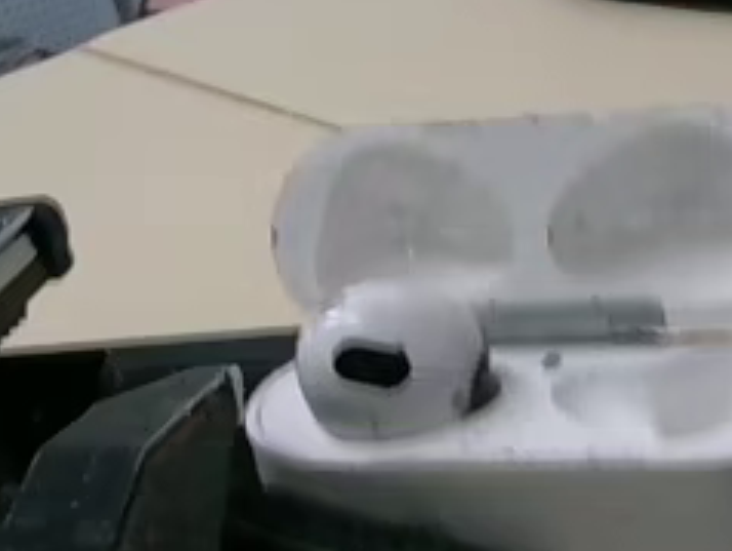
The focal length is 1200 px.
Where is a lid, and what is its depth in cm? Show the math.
Pixel: (647, 220)
Endpoints: (539, 117), (551, 326)
Apparent span = √((551 - 539)² + (326 - 117)²) = 209 px
Real span ≈ 2.1 cm
Distance from the camera = focal length · real span / apparent span = 1200 · 2.1 / 209 = 12.1 cm
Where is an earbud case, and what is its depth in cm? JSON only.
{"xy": [641, 450], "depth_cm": 10.2}
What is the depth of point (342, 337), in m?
0.110
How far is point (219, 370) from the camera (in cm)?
9.6
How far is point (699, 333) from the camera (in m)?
0.117
